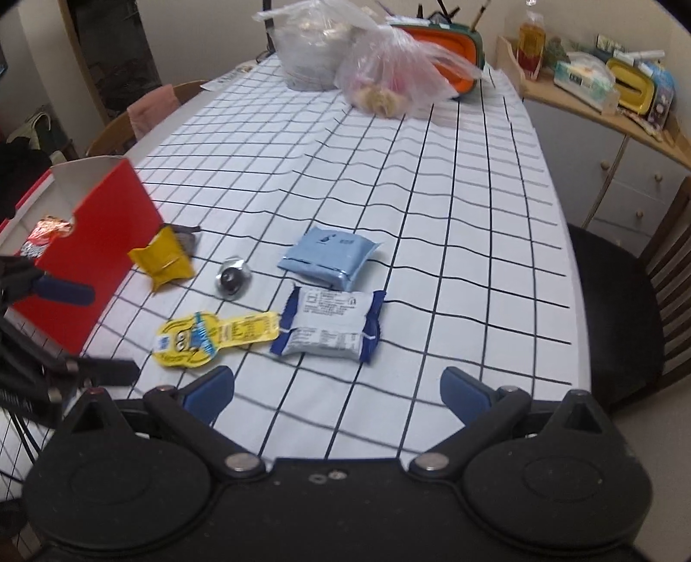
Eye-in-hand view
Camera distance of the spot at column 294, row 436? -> around 21.5 centimeters
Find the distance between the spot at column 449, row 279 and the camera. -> around 27.9 centimeters
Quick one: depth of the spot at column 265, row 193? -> around 37.4 centimeters
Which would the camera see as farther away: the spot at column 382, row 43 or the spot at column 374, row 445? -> the spot at column 382, row 43
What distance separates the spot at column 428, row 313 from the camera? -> around 26.1 centimeters
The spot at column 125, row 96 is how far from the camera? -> around 229.2 centimeters
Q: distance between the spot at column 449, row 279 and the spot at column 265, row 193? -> around 23.9 centimeters
